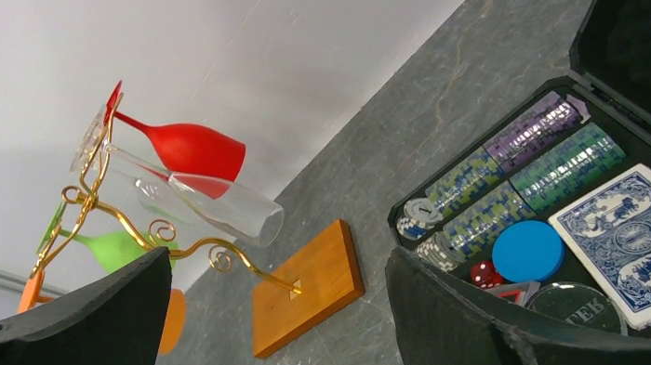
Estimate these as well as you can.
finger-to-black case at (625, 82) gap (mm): 316
